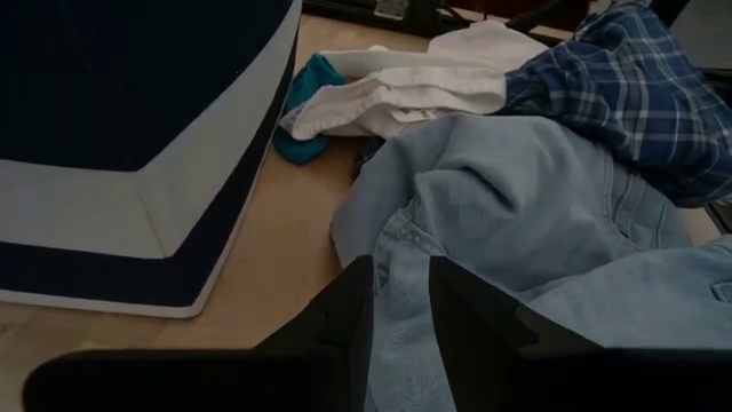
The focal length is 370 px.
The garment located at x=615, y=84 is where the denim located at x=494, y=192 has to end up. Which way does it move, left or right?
Right.
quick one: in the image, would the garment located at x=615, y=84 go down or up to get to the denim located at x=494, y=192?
Down.
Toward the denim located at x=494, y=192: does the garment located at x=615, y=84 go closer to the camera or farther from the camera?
Closer.
